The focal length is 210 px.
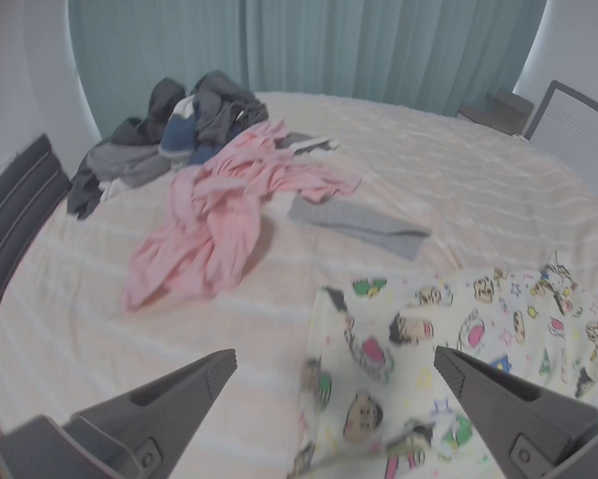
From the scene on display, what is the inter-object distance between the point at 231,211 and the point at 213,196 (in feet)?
0.101

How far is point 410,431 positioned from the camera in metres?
0.144

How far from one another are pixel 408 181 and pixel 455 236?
0.171 m

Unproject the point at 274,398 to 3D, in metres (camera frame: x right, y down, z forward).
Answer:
(-0.031, 0.160, 0.184)

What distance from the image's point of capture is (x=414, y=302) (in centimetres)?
23.7

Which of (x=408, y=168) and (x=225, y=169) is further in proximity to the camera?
(x=408, y=168)

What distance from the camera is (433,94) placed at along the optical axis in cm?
99.5

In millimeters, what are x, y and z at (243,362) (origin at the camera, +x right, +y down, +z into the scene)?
(-64, 132, 210)

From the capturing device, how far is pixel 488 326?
0.634 feet

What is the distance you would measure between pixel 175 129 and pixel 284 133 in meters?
0.251

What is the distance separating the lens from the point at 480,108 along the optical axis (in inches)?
40.03

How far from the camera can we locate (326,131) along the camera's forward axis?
59.3cm

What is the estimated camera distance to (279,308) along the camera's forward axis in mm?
251

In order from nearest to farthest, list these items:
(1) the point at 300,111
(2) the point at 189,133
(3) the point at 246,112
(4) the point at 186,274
(4) the point at 186,274 → (2) the point at 189,133 → (3) the point at 246,112 → (1) the point at 300,111

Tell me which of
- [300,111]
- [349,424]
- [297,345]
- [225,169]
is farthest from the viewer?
[300,111]

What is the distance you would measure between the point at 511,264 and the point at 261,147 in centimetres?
52.7

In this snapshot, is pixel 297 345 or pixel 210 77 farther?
pixel 210 77

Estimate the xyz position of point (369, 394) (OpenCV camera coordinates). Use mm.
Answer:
(67, 160, 178)

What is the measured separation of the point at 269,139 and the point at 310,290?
12.70 inches

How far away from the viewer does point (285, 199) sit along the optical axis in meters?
0.362

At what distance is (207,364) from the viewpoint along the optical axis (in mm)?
78

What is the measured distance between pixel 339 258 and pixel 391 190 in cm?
19.9

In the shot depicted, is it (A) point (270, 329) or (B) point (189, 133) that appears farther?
(B) point (189, 133)
